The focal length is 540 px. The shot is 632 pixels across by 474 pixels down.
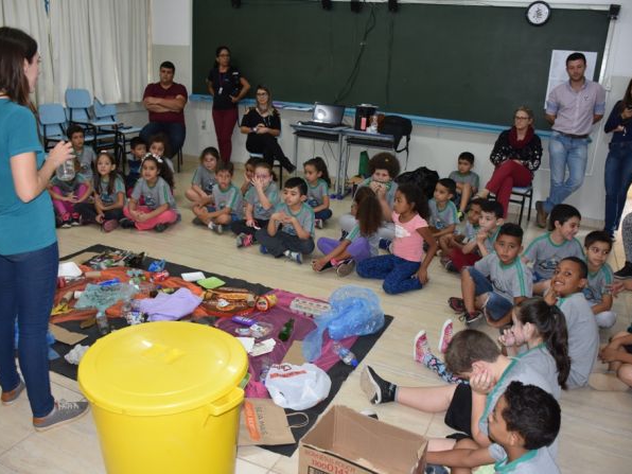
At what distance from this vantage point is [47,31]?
652cm

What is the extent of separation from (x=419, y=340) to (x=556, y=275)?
846 mm

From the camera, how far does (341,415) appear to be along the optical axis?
6.76 feet

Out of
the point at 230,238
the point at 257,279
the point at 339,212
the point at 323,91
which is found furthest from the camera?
the point at 323,91

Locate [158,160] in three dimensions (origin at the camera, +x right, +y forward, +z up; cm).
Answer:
(-150, 520, 73)

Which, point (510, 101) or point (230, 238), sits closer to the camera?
point (230, 238)

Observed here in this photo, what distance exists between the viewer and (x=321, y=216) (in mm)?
5383

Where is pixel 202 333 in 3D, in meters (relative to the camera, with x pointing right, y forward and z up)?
(-0.38, 1.84, -0.32)

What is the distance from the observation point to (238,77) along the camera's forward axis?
23.9 feet

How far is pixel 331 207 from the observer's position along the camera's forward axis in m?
6.15

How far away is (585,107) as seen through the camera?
5470 millimetres

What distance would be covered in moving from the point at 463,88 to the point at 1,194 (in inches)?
216

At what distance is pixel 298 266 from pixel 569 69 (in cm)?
341

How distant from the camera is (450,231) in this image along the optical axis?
15.0 ft

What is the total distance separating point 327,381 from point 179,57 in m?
6.53

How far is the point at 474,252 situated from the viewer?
14.1ft

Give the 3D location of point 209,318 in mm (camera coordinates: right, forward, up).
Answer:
(-641, 3288, -491)

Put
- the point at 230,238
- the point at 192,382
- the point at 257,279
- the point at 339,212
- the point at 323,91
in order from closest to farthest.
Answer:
the point at 192,382 → the point at 257,279 → the point at 230,238 → the point at 339,212 → the point at 323,91

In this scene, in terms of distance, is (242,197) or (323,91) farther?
(323,91)

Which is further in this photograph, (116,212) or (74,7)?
(74,7)

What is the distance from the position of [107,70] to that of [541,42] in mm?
5449

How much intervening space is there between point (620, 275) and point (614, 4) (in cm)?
288

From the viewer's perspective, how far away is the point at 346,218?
4.95 metres
